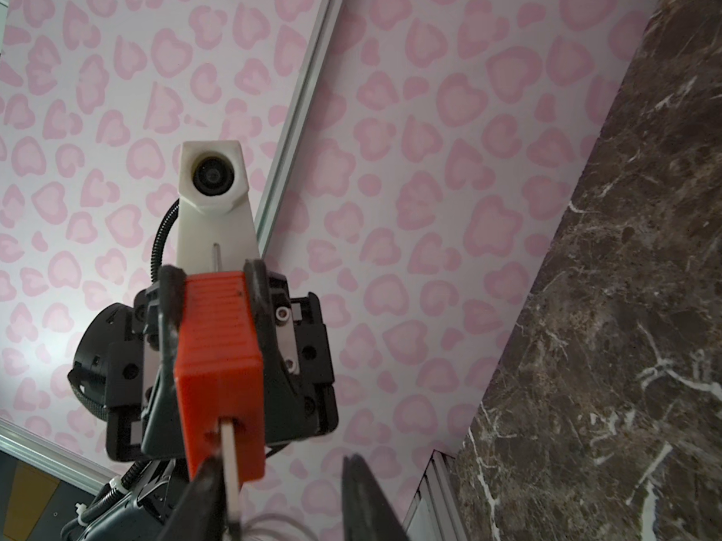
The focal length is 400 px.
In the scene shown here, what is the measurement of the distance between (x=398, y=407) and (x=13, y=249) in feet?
2.481

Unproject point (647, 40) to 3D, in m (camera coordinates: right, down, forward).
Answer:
(0.331, -0.260, 0.541)

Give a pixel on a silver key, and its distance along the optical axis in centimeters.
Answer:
(231, 460), 9.2 centimeters

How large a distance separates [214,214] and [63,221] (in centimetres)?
63.8

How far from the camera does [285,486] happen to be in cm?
72.2

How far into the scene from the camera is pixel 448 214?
25.72 inches

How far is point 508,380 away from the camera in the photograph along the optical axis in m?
0.575

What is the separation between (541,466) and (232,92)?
0.616 metres

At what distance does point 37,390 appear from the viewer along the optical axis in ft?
2.196

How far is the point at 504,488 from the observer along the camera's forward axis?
1.653ft

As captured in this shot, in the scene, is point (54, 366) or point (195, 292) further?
point (54, 366)

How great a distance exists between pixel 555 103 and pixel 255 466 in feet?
2.180

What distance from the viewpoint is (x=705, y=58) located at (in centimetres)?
44.2

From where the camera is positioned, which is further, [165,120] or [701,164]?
[165,120]

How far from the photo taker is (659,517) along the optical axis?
33.0cm

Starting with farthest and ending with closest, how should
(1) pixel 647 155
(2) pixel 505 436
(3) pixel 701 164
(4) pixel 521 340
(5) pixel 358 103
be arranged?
(5) pixel 358 103 → (4) pixel 521 340 → (2) pixel 505 436 → (1) pixel 647 155 → (3) pixel 701 164

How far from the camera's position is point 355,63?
0.606 metres

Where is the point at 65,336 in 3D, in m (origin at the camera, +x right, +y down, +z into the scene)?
(-0.559, 0.119, 0.659)
